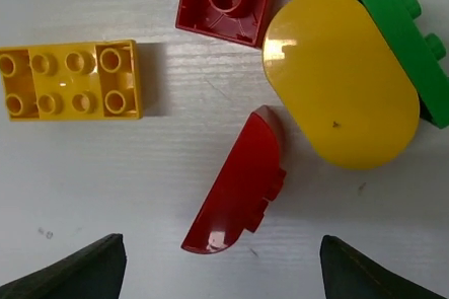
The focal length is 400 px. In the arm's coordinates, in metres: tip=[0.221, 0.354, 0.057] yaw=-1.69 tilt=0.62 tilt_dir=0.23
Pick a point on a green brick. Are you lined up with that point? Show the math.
Green brick: pixel (405, 36)
Going straight down, the gripper lands at: (227, 237)
Offset right in the picture ≈ 0.059 m
Offset up in the picture ≈ 0.073 m
Picture right, in the arm's axes = (cos(yaw), sin(yaw)) = (cos(-1.69), sin(-1.69)) = (-0.119, -0.993)
Picture up, in the arm's axes = (-sin(yaw), cos(yaw)) = (0.993, -0.119)
Move = offset right × picture right + offset up × picture up = 0.059 × (-0.119, -0.993) + 0.073 × (0.993, -0.119) = (0.065, -0.067) m
Target = tip + move = (0.221, 0.354) + (0.065, -0.067) = (0.286, 0.287) m
Distance to move = √(0.065² + (-0.067)²) = 0.093 m
Lined up (within 0.02 m)? 0.093 ≥ 0.02, so no
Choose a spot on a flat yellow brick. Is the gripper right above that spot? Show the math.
Flat yellow brick: pixel (71, 79)
Going straight down, the gripper lands at: (227, 237)
Offset right in the picture ≈ -0.070 m
Offset up in the picture ≈ 0.060 m
Picture right, in the arm's axes = (cos(yaw), sin(yaw)) = (cos(-1.69), sin(-1.69)) = (-0.119, -0.993)
Picture up, in the arm's axes = (-sin(yaw), cos(yaw)) = (0.993, -0.119)
Move = offset right × picture right + offset up × picture up = -0.070 × (-0.119, -0.993) + 0.060 × (0.993, -0.119) = (0.068, 0.062) m
Target = tip + move = (0.221, 0.354) + (0.068, 0.062) = (0.289, 0.416) m
Distance to move = √(0.068² + 0.062²) = 0.092 m
Lined up (within 0.02 m)? 0.092 ≥ 0.02, so no
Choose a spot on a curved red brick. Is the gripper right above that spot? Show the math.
Curved red brick: pixel (238, 183)
Going straight down, the gripper lands at: (227, 237)
Offset right in the picture ≈ 0.004 m
Offset up in the picture ≈ 0.023 m
Picture right, in the arm's axes = (cos(yaw), sin(yaw)) = (cos(-1.69), sin(-1.69)) = (-0.119, -0.993)
Picture up, in the arm's axes = (-sin(yaw), cos(yaw)) = (0.993, -0.119)
Move = offset right × picture right + offset up × picture up = 0.004 × (-0.119, -0.993) + 0.023 × (0.993, -0.119) = (0.022, -0.007) m
Target = tip + move = (0.221, 0.354) + (0.022, -0.007) = (0.243, 0.347) m
Distance to move = √(0.022² + (-0.007)²) = 0.023 m
Lined up (within 0.02 m)? 0.023 ≥ 0.02, so no
